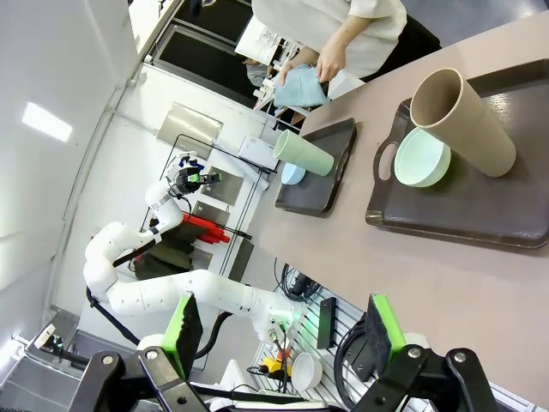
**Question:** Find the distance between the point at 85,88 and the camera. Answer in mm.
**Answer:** Depth: 2590 millimetres.

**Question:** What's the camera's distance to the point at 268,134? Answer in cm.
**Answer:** Depth: 456.4 centimetres.

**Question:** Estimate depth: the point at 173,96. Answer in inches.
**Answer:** Depth: 159.3 inches.

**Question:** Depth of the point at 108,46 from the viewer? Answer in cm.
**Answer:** Approximately 258.4 centimetres.

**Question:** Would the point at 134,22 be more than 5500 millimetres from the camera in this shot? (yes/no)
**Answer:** No

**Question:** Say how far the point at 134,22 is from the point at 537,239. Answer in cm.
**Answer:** The distance is about 421.2 centimetres.

